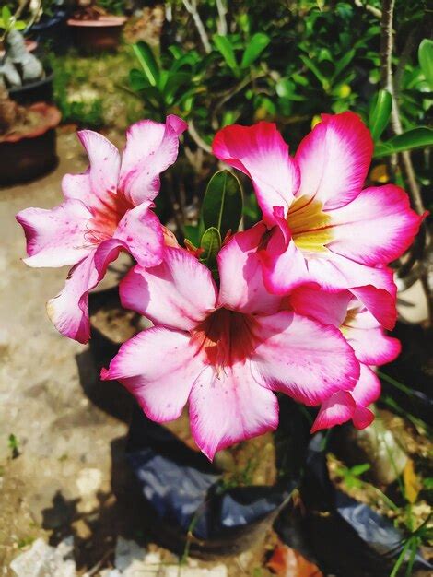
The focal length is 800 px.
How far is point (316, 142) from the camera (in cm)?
27.9
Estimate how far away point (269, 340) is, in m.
0.277
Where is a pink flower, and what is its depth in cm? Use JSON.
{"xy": [225, 346], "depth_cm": 28.6}
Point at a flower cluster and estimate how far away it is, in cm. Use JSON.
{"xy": [263, 284], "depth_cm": 27.3}
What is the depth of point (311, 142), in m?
0.280
